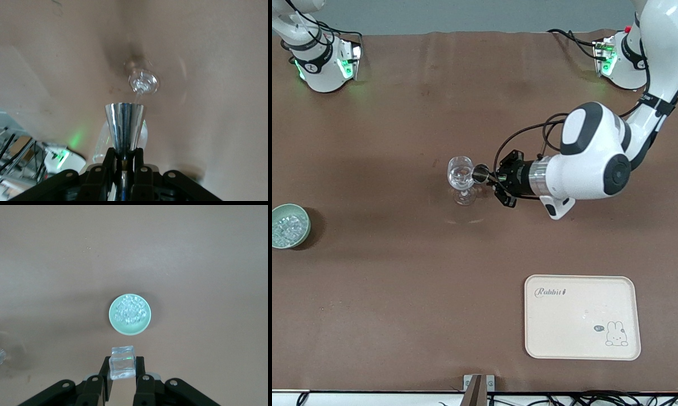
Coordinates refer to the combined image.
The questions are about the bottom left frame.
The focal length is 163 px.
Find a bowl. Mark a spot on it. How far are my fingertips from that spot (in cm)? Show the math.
Where the fingertips would meet: pixel (124, 365), depth ≈ 16.4 cm
Bowl: pixel (115, 323), depth ≈ 53.6 cm
Ahead = object depth − fingertip depth = 53.6 − 16.4 = 37.2 cm
Right of the fingertips ≈ -5.4 cm
Down from the fingertips ≈ -0.3 cm
Distance = √(ahead² + right² + down²) = √(37.2² + (-5.4)² + (-0.3)²) = 37.6 cm
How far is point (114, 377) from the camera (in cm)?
13.8
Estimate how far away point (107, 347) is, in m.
0.591
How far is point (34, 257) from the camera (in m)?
0.529
